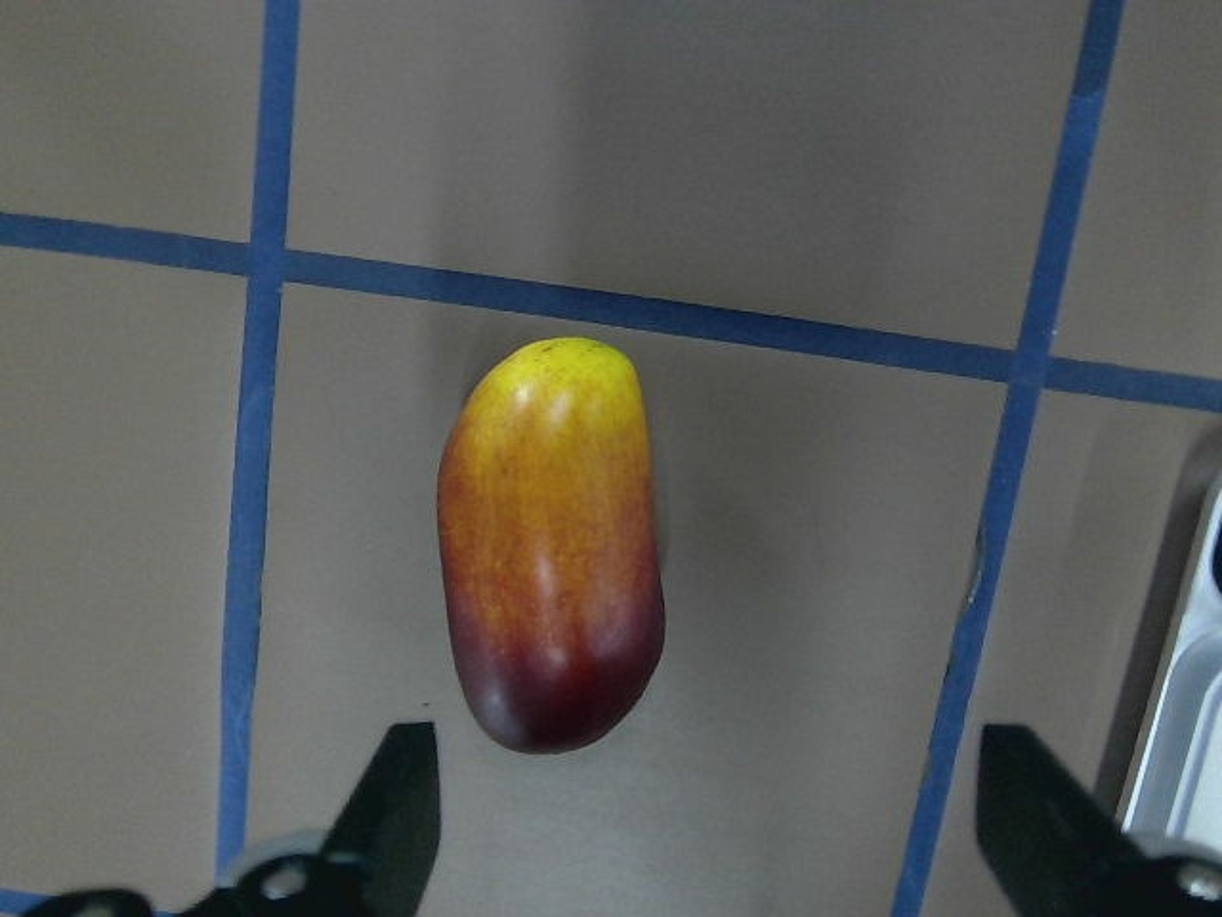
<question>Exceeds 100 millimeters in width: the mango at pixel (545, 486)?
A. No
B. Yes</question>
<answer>A</answer>
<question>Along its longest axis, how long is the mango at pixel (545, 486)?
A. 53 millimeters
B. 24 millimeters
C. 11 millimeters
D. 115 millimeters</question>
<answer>D</answer>
